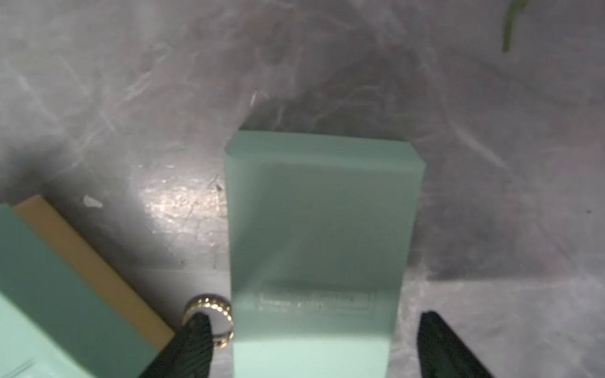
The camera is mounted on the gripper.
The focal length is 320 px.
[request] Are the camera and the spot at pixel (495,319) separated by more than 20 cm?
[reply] no
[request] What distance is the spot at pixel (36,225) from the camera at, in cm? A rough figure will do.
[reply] 10 cm
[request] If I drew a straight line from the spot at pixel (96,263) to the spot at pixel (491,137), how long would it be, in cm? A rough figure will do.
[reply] 13 cm
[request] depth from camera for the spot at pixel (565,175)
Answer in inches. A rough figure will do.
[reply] 4 in
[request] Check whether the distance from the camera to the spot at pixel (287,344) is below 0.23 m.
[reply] yes
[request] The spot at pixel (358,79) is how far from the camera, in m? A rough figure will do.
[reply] 0.09 m
